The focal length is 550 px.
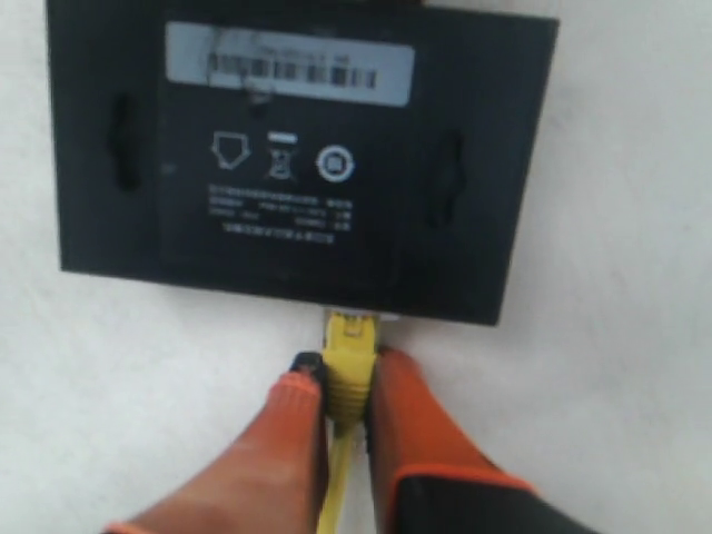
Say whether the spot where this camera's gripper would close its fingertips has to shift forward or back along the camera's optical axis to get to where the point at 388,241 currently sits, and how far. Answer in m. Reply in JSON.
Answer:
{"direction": "back", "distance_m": 0.024}

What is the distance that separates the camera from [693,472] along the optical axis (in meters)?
0.13

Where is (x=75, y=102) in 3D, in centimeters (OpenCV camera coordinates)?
(-4.8, -2.4, 9.5)

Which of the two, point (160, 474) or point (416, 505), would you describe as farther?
point (160, 474)

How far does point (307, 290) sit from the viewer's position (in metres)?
0.10

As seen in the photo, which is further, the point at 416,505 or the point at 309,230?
the point at 309,230

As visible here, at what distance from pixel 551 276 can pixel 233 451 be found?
0.08m

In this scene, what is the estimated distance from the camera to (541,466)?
0.433ft

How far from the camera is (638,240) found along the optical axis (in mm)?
118

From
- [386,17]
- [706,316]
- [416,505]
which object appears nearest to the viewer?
[416,505]

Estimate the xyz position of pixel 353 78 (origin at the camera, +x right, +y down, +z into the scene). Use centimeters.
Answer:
(0.0, -2.7, 8.9)

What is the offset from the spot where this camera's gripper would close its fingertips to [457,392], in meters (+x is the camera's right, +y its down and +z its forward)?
(0.025, 0.003, 0.009)

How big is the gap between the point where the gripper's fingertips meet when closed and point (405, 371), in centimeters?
1.9

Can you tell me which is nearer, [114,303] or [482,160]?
[482,160]

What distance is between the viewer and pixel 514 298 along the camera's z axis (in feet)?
0.40

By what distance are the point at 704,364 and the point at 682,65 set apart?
0.07 meters

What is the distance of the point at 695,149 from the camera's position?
11.3cm

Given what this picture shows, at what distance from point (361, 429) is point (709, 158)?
9.4 centimetres

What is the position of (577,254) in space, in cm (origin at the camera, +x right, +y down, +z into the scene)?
(4.9, 0.2, 12.0)

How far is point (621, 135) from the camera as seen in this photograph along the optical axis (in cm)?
11.4

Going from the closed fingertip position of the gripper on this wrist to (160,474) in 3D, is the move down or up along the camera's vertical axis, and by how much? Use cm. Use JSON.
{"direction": "down", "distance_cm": 2.6}

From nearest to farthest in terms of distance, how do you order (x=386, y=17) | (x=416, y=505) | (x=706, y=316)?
(x=416, y=505)
(x=386, y=17)
(x=706, y=316)

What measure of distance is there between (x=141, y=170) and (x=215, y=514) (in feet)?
0.19

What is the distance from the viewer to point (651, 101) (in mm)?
112

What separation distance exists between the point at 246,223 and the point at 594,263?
0.07 m

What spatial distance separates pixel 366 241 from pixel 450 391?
0.170ft

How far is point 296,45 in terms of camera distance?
0.291 feet
